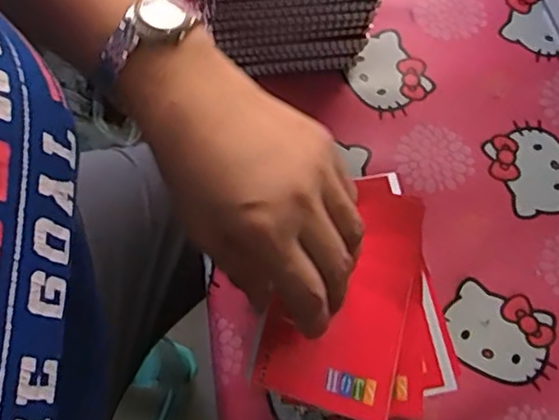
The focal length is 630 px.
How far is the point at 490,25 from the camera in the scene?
592mm

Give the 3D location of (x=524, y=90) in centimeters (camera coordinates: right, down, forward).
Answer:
(21.9, -10.7, 56.9)

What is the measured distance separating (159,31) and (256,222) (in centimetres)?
10.2

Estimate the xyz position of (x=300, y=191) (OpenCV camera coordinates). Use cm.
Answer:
(0.9, -0.8, 28.1)

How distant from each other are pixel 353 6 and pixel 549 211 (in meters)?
0.235

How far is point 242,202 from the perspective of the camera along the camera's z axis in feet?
0.909

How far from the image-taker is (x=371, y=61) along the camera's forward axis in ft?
1.858

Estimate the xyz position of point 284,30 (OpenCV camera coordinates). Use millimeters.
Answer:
(3, -142, 492)

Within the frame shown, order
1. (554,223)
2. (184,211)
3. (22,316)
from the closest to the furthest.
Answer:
(22,316)
(184,211)
(554,223)

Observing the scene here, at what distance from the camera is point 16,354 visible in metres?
0.230

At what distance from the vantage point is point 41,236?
247mm

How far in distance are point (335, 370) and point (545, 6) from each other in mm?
437

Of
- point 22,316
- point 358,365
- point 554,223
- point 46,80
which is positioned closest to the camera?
point 22,316

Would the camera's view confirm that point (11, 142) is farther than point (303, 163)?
No

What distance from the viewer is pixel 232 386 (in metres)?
0.471

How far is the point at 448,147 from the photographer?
1.785 feet

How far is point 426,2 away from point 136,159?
313 mm

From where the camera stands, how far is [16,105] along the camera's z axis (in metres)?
0.242

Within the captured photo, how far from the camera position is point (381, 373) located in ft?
1.155

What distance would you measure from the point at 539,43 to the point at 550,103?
2.56 inches

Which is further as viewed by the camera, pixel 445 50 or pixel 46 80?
pixel 445 50

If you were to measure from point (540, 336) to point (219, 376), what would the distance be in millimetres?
247
